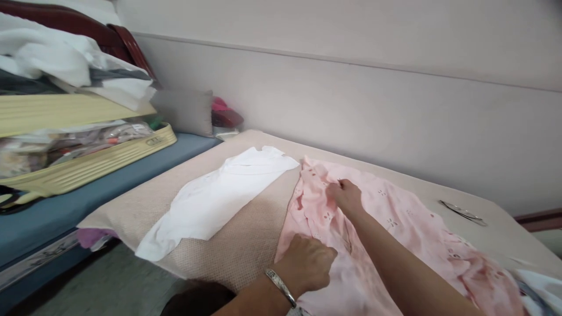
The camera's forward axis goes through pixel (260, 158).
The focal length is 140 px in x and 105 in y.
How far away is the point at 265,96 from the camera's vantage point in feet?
2.260

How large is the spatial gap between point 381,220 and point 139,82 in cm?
99.0

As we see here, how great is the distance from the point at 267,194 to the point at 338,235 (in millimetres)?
248

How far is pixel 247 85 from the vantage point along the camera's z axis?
0.681m

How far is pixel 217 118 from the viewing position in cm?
81.7

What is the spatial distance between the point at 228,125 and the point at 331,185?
689 mm

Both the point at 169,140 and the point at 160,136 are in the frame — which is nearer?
the point at 160,136

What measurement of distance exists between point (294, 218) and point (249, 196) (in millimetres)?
160

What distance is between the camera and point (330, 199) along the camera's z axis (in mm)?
405

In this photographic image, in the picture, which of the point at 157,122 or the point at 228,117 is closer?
the point at 157,122

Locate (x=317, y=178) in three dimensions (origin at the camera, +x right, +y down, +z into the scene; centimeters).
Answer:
(19.9, 9.1, 48.6)

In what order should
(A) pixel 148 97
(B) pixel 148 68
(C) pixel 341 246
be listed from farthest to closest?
(B) pixel 148 68 → (A) pixel 148 97 → (C) pixel 341 246

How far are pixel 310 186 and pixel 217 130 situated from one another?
651 millimetres

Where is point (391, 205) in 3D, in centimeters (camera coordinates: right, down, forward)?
(49.5, 23.5, 52.6)

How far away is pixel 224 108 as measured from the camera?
2.677ft

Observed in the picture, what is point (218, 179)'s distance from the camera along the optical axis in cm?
48.6

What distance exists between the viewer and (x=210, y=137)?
76.5 cm

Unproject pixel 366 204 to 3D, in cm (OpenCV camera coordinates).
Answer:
(39.4, 22.9, 52.0)

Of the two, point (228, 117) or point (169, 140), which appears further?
point (228, 117)

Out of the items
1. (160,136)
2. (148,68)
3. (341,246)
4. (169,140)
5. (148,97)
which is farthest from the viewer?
(148,68)

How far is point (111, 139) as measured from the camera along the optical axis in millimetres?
456

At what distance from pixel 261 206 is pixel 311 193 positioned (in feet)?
0.556

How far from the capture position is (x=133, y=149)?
509 mm
